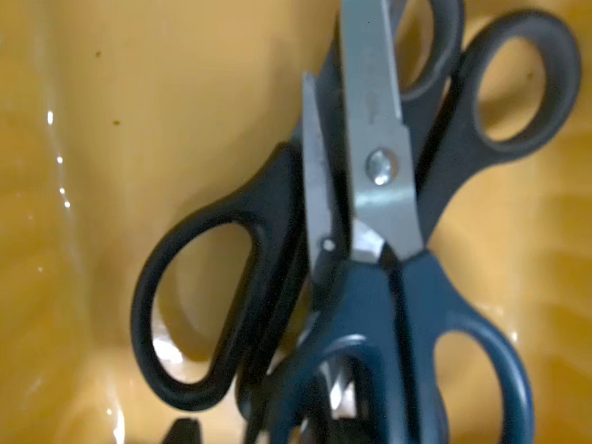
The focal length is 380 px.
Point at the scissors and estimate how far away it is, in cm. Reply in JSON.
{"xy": [265, 206], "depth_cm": 9.8}
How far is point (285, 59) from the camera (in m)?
0.105
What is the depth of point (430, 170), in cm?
9.5
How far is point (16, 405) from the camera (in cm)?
9.2
